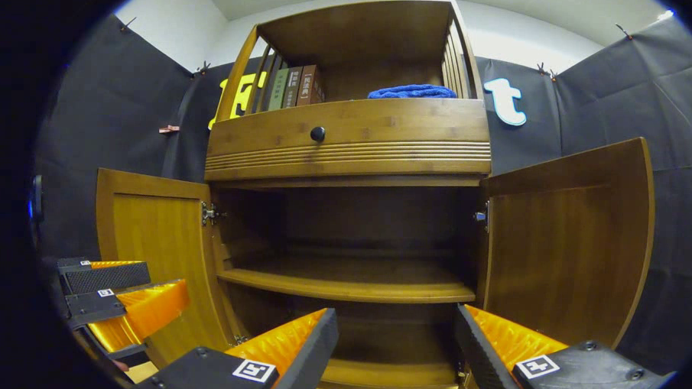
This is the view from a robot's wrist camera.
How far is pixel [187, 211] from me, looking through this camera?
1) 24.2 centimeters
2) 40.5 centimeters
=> 2)
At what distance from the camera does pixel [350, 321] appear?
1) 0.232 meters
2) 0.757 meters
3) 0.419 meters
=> 2)
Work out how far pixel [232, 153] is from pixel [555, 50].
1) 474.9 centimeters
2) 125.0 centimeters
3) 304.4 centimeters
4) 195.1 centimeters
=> 4)
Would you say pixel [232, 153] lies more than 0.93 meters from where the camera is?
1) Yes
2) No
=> 2)
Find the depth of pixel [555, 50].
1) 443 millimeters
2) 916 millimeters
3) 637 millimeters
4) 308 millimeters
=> 2)
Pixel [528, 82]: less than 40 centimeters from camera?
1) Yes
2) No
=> 2)
